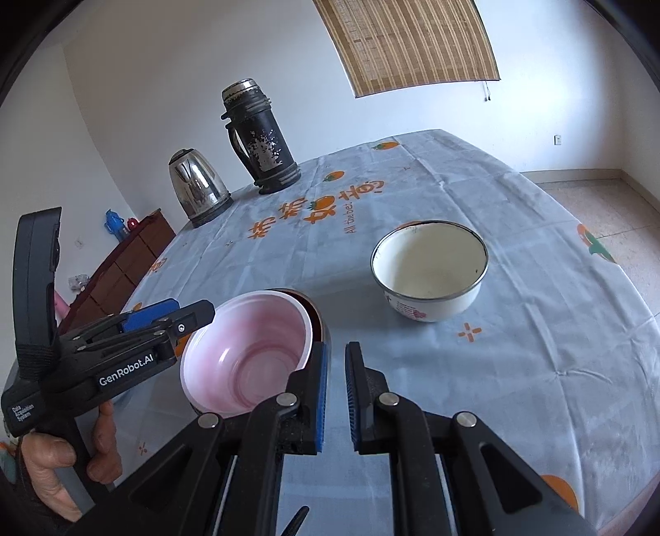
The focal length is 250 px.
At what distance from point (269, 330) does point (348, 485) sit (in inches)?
5.86

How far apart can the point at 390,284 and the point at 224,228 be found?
50.1 centimetres

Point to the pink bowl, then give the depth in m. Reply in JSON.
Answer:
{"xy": [248, 354], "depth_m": 0.226}

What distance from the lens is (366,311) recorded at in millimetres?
250

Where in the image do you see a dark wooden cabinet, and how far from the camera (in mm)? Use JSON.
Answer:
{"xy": [124, 264], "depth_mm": 1665}

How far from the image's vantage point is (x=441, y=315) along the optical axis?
0.188 meters

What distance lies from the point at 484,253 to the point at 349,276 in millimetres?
156

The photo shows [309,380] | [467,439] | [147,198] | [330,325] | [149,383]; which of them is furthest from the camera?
[147,198]

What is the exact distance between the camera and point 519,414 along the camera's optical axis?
0.417ft

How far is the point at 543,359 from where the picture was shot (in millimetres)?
144

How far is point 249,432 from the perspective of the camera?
0.062m

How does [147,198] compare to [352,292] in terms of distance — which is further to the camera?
[147,198]

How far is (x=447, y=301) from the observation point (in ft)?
0.560

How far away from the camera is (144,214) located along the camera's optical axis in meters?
2.177

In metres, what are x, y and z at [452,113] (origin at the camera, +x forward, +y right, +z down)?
(1.418, 0.896, -1.275)

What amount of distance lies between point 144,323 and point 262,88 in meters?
1.955

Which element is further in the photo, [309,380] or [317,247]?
[317,247]

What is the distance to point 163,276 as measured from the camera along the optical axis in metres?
0.529

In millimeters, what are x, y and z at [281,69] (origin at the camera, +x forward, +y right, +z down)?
(1301, -363, -1529)
